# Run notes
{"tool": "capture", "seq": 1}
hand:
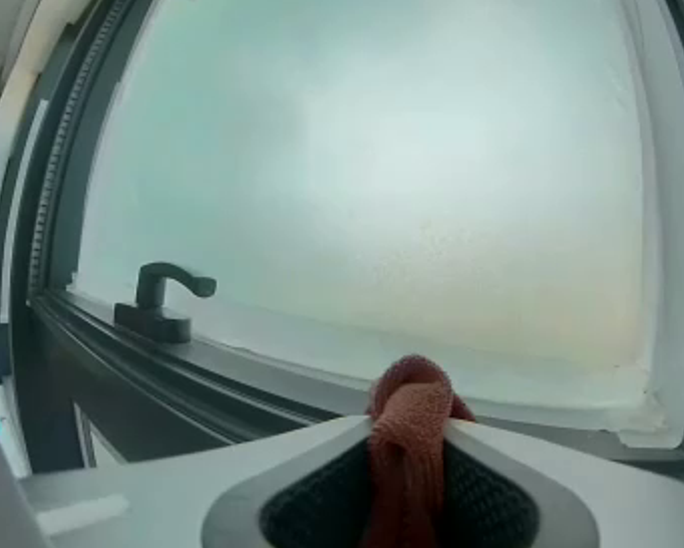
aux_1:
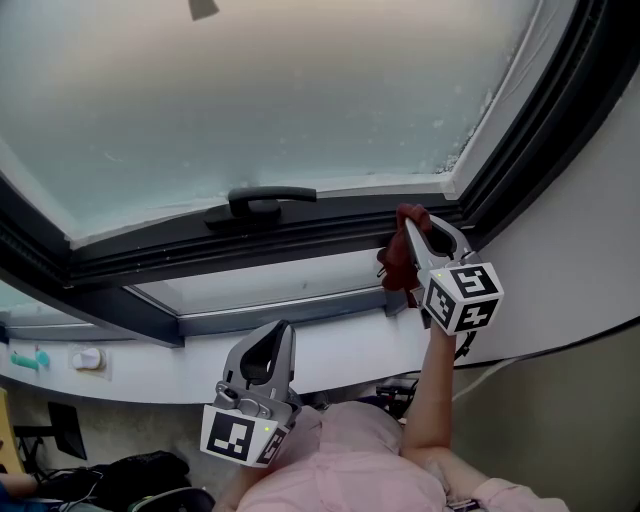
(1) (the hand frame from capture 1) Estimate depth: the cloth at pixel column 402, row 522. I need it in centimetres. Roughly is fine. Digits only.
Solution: 8
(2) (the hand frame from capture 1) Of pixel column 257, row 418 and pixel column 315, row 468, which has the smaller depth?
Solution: pixel column 315, row 468
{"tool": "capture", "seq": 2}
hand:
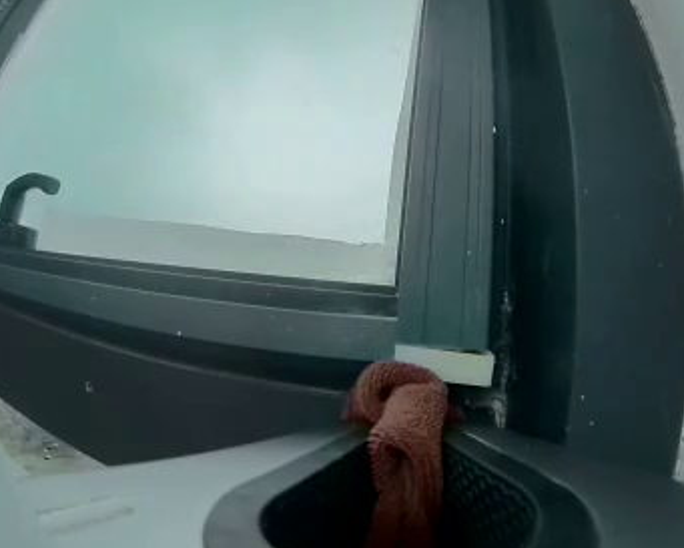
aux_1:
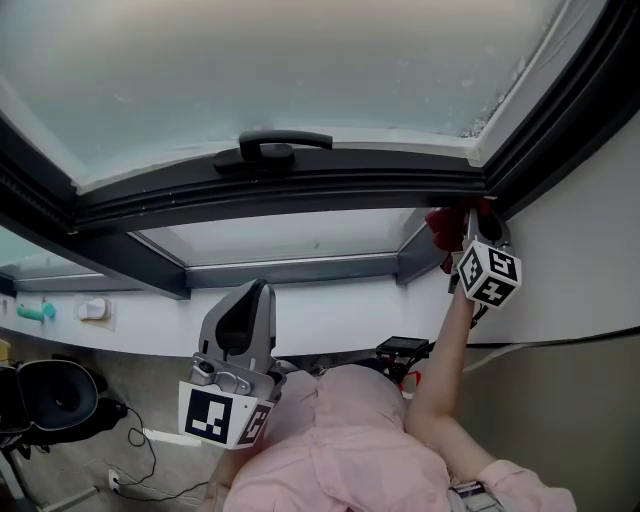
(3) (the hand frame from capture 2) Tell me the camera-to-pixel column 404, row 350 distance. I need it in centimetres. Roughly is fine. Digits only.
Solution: 9
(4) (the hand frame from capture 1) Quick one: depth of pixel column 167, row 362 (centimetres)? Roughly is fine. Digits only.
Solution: 21
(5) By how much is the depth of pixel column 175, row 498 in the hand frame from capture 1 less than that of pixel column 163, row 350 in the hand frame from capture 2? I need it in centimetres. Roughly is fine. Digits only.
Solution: 8
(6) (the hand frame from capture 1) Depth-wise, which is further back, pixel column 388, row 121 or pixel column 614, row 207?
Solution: pixel column 388, row 121
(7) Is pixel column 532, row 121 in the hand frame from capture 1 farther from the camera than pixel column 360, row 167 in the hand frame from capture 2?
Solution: No
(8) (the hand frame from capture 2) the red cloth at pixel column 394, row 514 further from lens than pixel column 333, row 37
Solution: No
